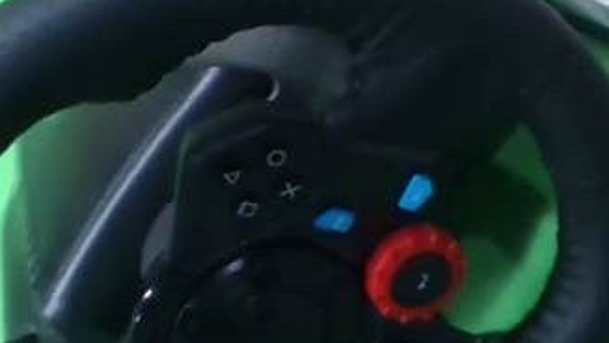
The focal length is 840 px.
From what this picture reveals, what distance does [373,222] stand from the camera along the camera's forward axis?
0.279m

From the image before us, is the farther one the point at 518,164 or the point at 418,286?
the point at 518,164

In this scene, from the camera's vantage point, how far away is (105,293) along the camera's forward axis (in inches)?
12.93

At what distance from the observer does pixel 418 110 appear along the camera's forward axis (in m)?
0.255

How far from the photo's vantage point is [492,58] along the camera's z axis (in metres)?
0.247

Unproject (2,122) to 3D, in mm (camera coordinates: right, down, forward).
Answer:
(-75, -12, 212)

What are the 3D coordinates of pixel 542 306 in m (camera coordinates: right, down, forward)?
(0.090, 0.051, 0.316)

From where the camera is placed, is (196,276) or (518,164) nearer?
(196,276)

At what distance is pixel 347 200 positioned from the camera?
0.271m

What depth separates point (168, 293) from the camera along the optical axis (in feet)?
0.885

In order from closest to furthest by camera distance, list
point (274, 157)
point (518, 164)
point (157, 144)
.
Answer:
1. point (274, 157)
2. point (157, 144)
3. point (518, 164)

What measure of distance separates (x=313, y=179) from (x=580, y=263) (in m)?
0.105

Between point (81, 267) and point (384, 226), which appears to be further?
point (81, 267)

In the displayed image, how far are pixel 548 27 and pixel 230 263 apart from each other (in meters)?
0.122

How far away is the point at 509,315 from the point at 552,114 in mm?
177

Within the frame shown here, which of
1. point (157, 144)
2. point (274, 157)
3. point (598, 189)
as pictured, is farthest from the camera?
point (157, 144)

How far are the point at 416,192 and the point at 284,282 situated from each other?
5.3 cm

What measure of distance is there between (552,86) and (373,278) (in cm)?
8.5

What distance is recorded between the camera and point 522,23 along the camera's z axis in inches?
9.61

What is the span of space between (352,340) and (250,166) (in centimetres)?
8.3

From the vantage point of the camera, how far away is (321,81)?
26.9 cm

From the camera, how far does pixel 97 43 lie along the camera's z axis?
0.692 ft

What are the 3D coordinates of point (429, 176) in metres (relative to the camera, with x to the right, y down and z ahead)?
(0.041, 0.002, 0.273)
